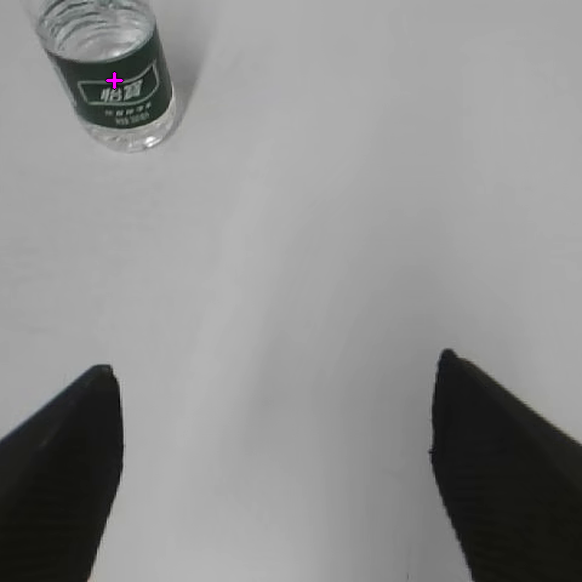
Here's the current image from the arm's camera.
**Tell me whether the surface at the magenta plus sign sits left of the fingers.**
Yes

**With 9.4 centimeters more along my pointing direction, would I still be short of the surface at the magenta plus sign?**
Yes

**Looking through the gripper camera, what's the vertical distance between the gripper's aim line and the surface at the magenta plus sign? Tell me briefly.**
3.3 centimeters up relative to the gripper axis.

